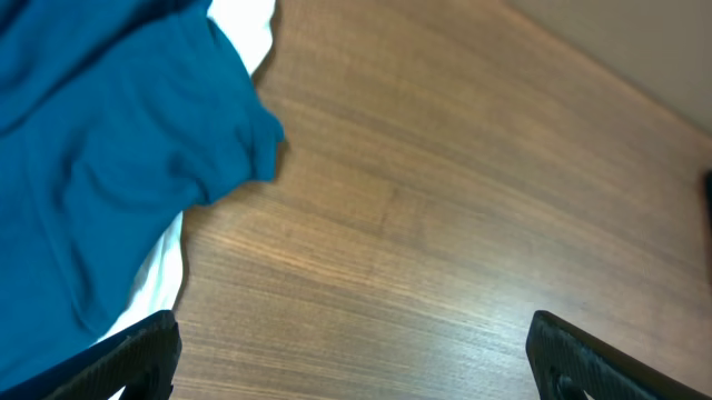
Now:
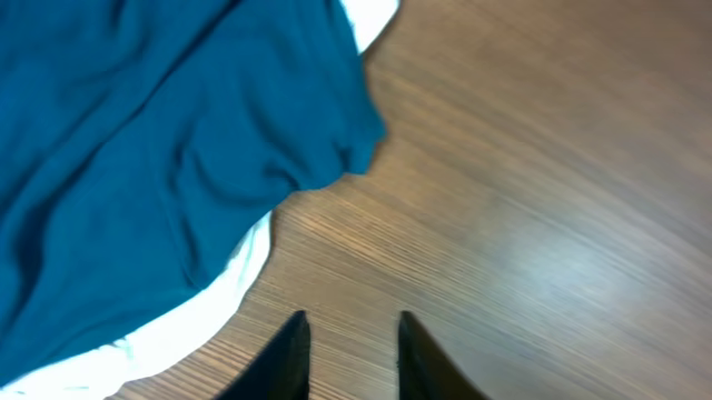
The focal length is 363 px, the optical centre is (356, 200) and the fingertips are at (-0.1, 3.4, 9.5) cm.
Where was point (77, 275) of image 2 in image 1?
out of view
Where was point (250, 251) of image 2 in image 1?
[160, 280]
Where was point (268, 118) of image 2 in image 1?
[168, 120]
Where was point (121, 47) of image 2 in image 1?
out of view
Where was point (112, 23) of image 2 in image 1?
out of view
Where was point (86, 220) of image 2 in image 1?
out of view
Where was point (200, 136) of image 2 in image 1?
[93, 144]
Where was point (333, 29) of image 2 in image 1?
[220, 51]
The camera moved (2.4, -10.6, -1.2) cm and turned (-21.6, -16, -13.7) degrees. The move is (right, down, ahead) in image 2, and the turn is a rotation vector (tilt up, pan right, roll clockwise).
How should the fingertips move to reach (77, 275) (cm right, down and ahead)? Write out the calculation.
In image 1: out of view, so can't triangulate
Depth by eye ≈ 25.1 cm
Right of the camera ≈ -19.7 cm
Down from the camera ≈ 5.2 cm
From the fingertips = (right, down, depth) − fingertips = (-19.7, 5.2, 25.1) − (-0.1, 3.4, 9.5) = (-19.6, 1.8, 15.6) cm
If I closed now, would that point be between the fingertips? no
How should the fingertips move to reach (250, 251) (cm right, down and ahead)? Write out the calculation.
In image 1: (160, 280)
Lens distortion: small
With the camera's turn undone = (160, 280) rotated by (21.6, 16, 13.7) degrees = (279, 108)
Parallax in y = 108 − 251 = -143 px
Pixels from centre = 108 − 200 = -92 px
Depth = (focal length × move down − pixels from centre × move ahead) / parallax = (363 × (-10.6) − (-92) × (-1.2)) / (-143) = (-3847.8 − 110.4) / (-143) = -3958.2 / (-143) = 27.7 cm
Right of the camera = (x − centre x) × depth / focal length = (250 − 356) × 27.7 / 363 = -8.1 cm
Down from the camera = (y − centre y) × depth / focal length = (251 − 200) × 27.7 / 363 = 3.9 cm
From the fingertips = (right, down, depth) − fingertips = (-8.1, 3.9, 27.7) − (-0.1, 3.4, 9.5) = (-8.0, 0.5, 18.2) cm
If I closed now, would that point be between the fingertips? no
